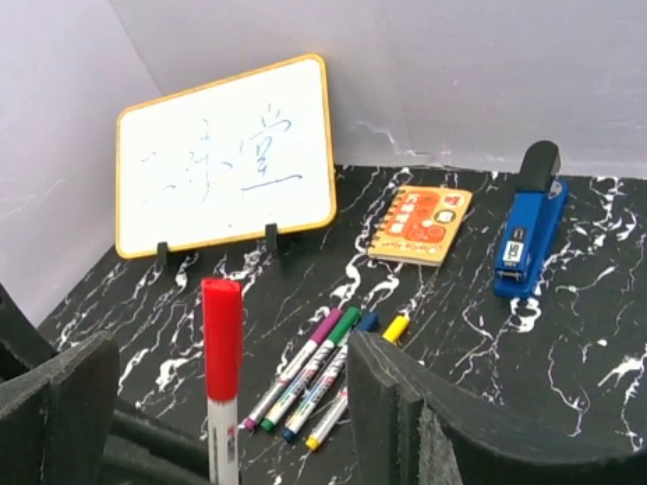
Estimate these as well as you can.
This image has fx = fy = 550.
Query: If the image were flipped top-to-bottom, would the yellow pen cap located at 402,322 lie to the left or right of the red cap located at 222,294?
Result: Right.
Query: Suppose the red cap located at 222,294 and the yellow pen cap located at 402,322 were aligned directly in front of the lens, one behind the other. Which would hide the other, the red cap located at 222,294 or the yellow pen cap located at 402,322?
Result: The red cap.
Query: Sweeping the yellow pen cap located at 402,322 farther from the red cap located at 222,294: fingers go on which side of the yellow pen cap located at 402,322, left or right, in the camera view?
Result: Left.
